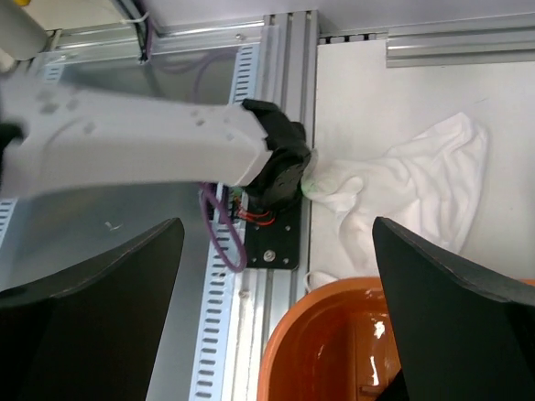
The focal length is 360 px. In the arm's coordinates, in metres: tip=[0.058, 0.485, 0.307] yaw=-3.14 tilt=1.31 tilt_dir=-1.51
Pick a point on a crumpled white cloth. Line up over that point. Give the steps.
Crumpled white cloth: pixel (415, 181)
Spot straight below the gripper: (328, 302)
Error right in the picture ≈ 0.111 m
Error up in the picture ≈ 0.132 m
Picture right, in the arm's axes = (cos(yaw), sin(yaw)) = (cos(-3.14), sin(-3.14)) = (-1.000, -0.002)
Picture up, in the arm's axes = (-sin(yaw), cos(yaw)) = (0.002, -1.000)
Move = error right · picture right + error up · picture up = 0.111 · (-1.000, -0.002) + 0.132 · (0.002, -1.000) = (-0.111, -0.132) m
New position = tip + move = (0.058, 0.485) + (-0.111, -0.132) = (-0.053, 0.353) m
Length of the move = √((-0.111)² + (-0.132)²) = 0.172 m
Lined up to begin with (within 0.02 m)? 0.172 ≥ 0.02, so no
